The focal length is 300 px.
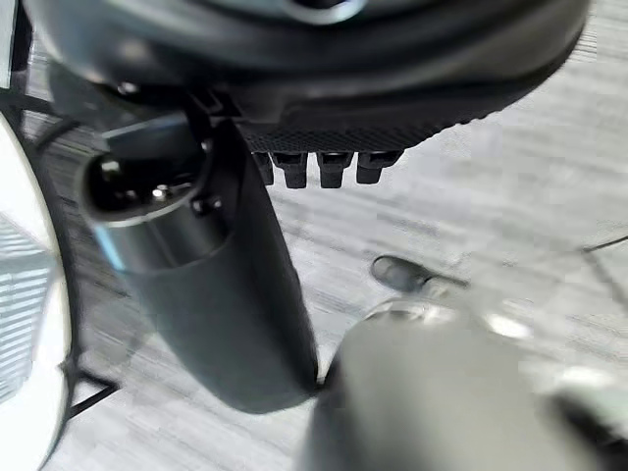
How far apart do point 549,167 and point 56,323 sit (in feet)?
2.642

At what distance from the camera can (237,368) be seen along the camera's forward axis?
0.075 m

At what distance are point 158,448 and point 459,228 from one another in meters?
0.974

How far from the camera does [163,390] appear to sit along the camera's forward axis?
0.800 metres

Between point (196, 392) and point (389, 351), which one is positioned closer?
point (389, 351)

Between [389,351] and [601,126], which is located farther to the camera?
[601,126]

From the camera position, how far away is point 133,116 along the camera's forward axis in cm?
5.1

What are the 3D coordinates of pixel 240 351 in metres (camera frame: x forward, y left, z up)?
(0.072, 0.018, -0.026)

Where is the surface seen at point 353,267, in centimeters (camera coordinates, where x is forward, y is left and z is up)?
(63.0, -8.7, -4.8)

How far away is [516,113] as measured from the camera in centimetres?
52.4

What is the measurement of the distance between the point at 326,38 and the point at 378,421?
3.35 inches

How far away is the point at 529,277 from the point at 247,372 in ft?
2.040

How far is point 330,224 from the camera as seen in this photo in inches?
25.05

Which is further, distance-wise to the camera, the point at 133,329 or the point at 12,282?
the point at 133,329

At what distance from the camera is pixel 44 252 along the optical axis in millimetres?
377

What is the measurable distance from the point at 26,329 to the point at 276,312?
465 mm

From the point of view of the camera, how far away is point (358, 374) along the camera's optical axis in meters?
0.091

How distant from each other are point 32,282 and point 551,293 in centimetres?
79.3

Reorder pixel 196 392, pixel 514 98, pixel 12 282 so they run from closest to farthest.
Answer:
pixel 514 98 → pixel 12 282 → pixel 196 392

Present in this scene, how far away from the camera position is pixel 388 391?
83 millimetres

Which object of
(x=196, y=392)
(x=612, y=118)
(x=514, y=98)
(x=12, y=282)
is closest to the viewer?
(x=514, y=98)

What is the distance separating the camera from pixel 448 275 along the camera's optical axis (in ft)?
1.900

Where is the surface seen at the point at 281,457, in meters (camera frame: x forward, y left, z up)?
(0.717, 0.077, -0.518)
